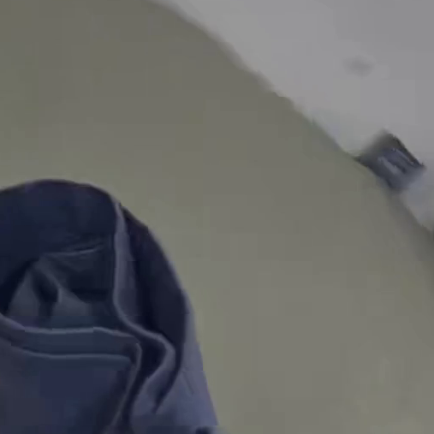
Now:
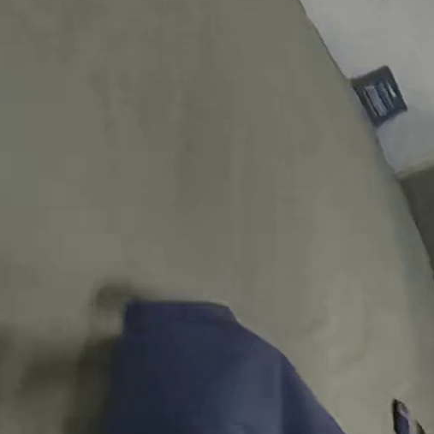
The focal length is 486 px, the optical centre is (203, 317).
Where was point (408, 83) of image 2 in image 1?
[418, 143]
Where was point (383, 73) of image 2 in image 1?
[388, 140]
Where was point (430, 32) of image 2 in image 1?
[416, 86]
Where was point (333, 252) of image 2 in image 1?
[346, 334]
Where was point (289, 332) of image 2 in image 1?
[294, 418]
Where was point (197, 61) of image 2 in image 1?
[166, 211]
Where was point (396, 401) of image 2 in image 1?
out of view
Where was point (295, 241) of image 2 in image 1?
[295, 336]
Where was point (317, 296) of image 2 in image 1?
[327, 379]
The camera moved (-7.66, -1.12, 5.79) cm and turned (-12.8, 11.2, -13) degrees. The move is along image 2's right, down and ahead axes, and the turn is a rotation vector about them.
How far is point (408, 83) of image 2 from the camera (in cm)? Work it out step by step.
Same point in image 1: (418, 143)
Lens distortion: too large to triangulate
Depth by eye ≈ 117.4 cm
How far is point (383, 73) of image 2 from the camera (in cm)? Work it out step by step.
Same point in image 1: (388, 140)
Lens distortion: too large to triangulate
Depth by eye ≈ 115.3 cm
